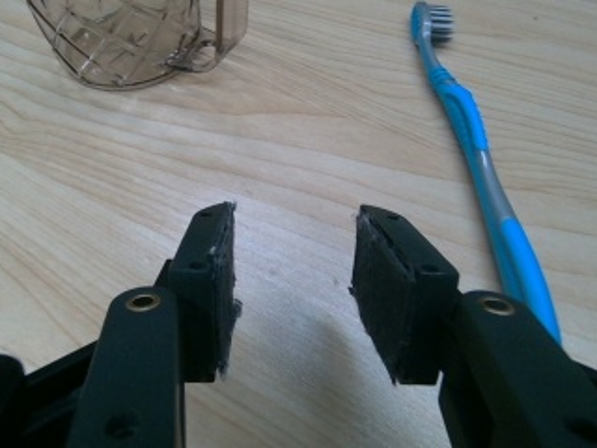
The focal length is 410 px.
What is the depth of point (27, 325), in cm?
12.4
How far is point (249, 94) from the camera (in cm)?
18.2
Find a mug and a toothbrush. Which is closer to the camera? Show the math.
Mug: at (124, 42), depth ≈ 16.6 cm
Toothbrush: at (523, 279), depth ≈ 11.7 cm
Comparison: 11.7 < 16.6
Closer to the camera: toothbrush
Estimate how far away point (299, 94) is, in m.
0.18
